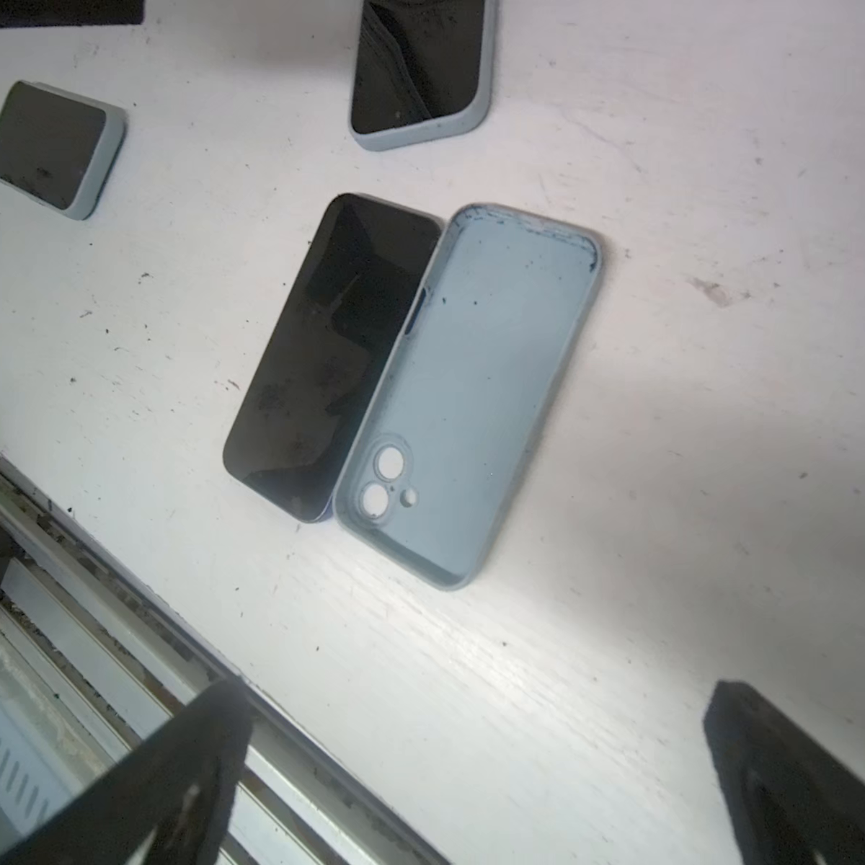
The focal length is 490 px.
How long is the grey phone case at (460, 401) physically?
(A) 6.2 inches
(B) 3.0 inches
(A)
